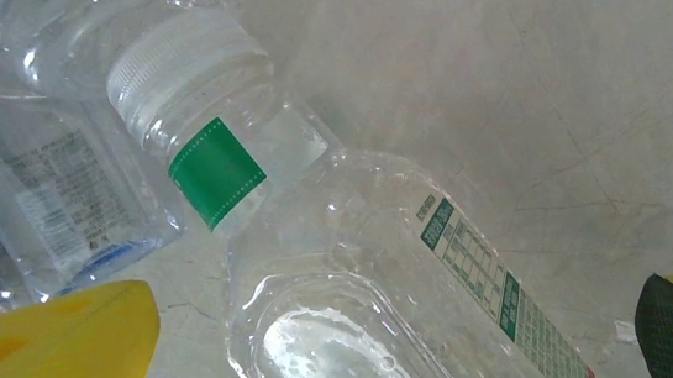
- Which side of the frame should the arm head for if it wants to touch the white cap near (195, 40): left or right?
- left
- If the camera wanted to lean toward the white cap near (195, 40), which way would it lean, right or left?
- left
